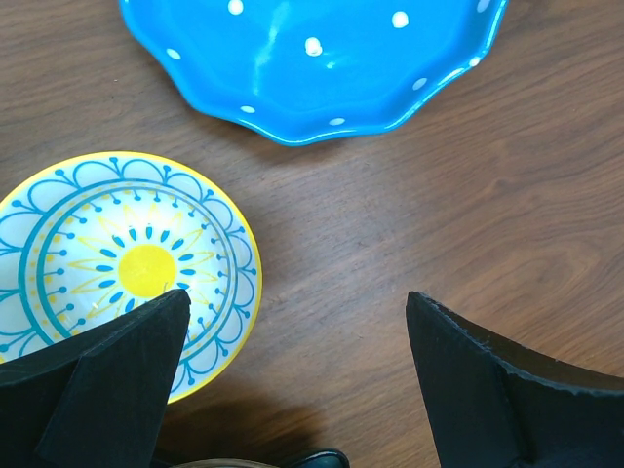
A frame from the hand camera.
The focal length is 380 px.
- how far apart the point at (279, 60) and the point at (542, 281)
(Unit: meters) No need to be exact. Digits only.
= 0.25
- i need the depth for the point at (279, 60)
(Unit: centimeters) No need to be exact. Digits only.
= 20
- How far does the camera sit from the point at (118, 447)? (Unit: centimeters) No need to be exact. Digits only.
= 9
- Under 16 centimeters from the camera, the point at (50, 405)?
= yes
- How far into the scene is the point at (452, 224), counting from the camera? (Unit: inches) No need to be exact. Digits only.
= 11
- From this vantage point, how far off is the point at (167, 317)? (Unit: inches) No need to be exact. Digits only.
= 5
